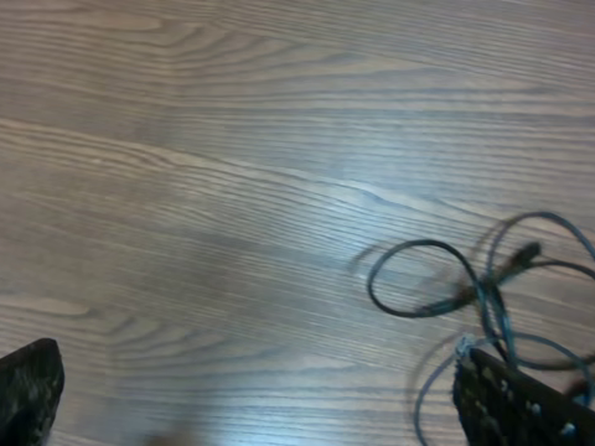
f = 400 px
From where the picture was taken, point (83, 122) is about 372 mm away.
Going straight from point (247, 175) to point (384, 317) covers 182 mm.
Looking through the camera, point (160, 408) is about 365 mm away.
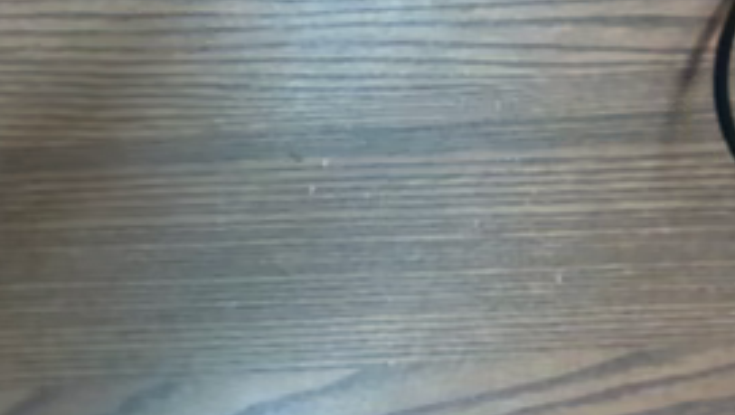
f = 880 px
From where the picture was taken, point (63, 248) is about 308 mm away.
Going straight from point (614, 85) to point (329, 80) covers 102 mm.
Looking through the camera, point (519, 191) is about 335 mm away.
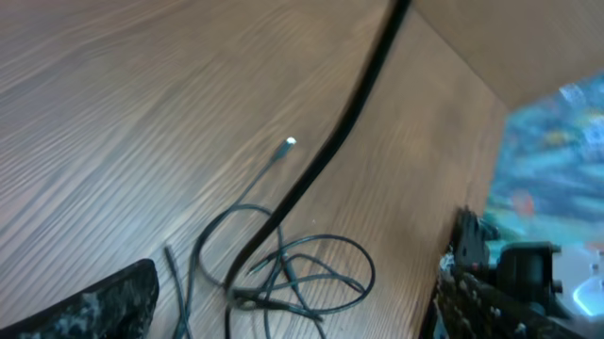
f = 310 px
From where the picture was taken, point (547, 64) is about 689 mm away.
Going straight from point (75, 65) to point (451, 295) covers 438 mm.
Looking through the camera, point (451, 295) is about 89 mm away.
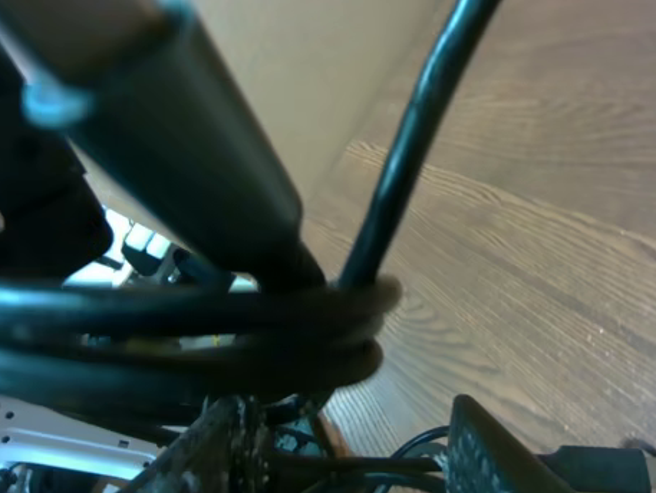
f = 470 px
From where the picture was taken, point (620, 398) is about 320 mm away.
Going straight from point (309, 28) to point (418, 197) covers 450 mm.
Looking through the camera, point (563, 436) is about 341 mm away.
